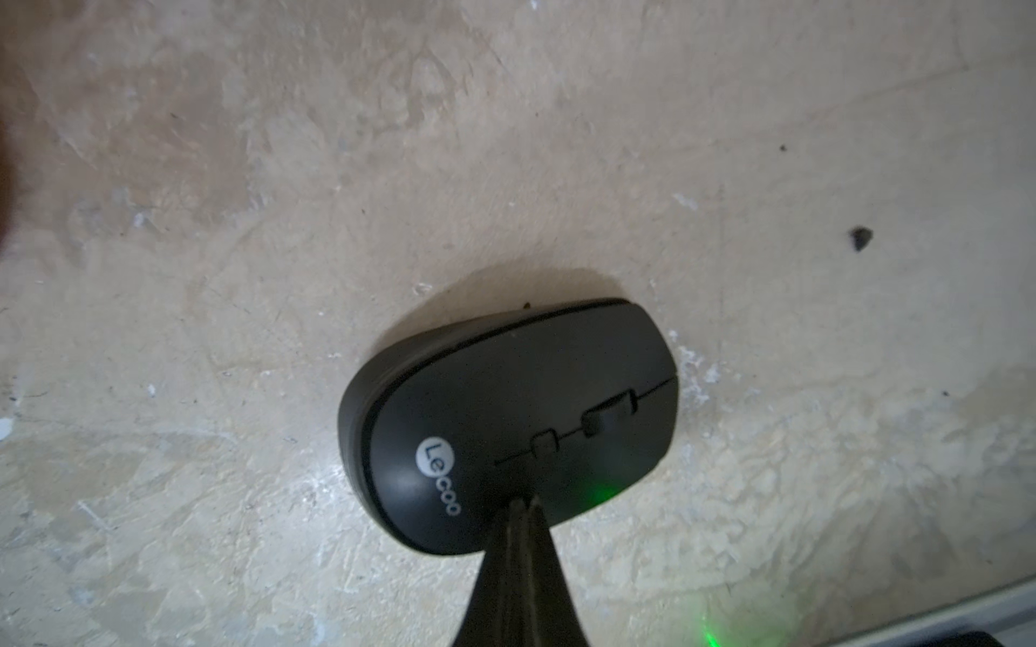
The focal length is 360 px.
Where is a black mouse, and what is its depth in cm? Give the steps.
Position in the image: (523, 403)
Edges: (349, 477), (674, 364)
Size in pixels = √((674 − 349)² + (477 − 364)²) = 344 px
Physical size ≈ 9.3 cm
Distance = focal length × physical size ÷ size in pixels = 360 × 9.3 ÷ 344 = 9.7 cm
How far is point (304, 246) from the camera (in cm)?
10.7
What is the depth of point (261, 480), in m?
0.12
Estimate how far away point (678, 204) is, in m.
0.11
